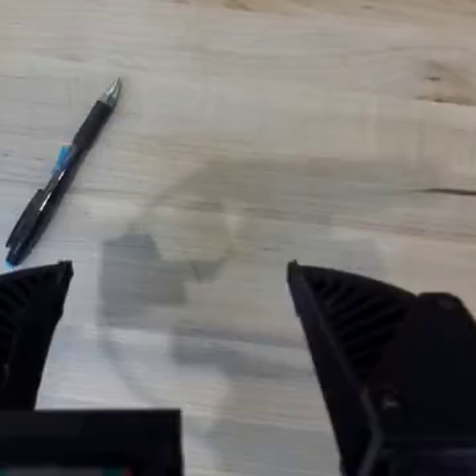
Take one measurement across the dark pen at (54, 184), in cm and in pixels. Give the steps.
Physical size ≈ 14.7 cm
Opposite edges: (8, 263), (118, 80)
Apparent size = √((118 − 8)² + (263 − 80)²) = 214 px
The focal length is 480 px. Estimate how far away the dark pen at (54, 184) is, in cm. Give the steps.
Distance = focal length × physical size ÷ apparent size = 480 × 14.7 ÷ 214 = 33.0 cm
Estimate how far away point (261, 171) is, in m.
0.331
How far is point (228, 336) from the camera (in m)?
0.339
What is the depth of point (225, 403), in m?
0.342
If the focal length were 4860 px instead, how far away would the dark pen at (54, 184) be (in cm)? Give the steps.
Distance = focal length × physical size ÷ apparent size = 4860 × 14.7 ÷ 214 = 333.8 cm
